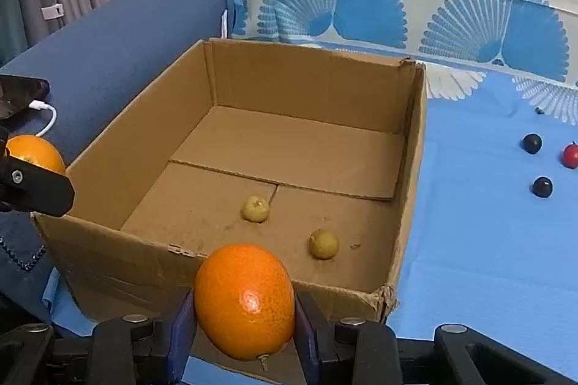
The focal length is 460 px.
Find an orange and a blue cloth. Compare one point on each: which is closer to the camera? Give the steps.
Orange: at (244, 292), depth ≈ 12.3 cm
Blue cloth: at (105, 58), depth ≈ 52.9 cm
Comparison: 12.3 < 52.9
Closer to the camera: orange
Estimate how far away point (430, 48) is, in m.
0.706
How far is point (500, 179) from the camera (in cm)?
50.1
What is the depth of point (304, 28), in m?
0.763
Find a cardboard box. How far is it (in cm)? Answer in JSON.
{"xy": [319, 133], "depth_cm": 55.8}
